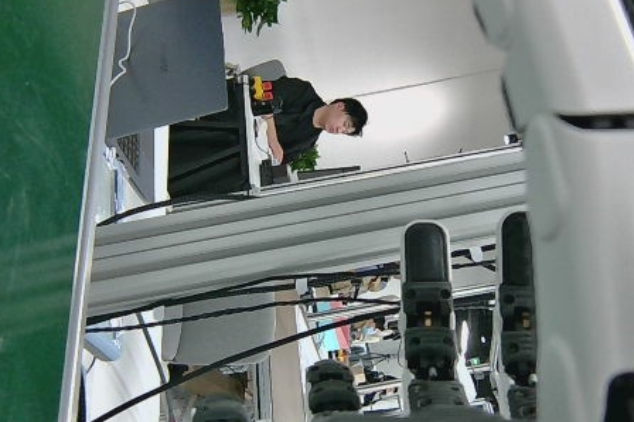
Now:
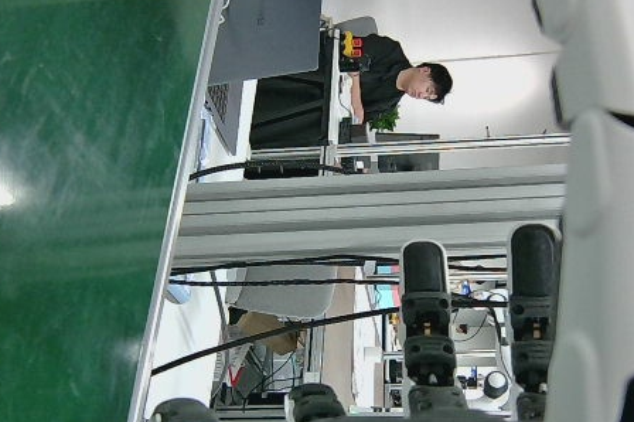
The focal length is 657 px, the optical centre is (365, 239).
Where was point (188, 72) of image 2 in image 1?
[87, 101]
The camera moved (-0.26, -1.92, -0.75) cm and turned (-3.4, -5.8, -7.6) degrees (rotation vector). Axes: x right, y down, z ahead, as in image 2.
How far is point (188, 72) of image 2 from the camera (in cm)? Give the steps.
In image 1: (87, 101)
Lens distortion: small
With the camera's turn undone = (87, 101) rotated by (3.4, 5.8, 7.6) degrees = (181, 35)
Shift in y = 35 − 72 = -37 px
Pixels from centre = 35 − 239 = -204 px
Depth = (focal length × move down − pixels from centre × move ahead) / shift = (657 × (-1.92) − (-204) × (-0.75)) / (-37) = (-1261.44 − 153) / (-37) = -1414.44 / (-37) = 38.2 cm
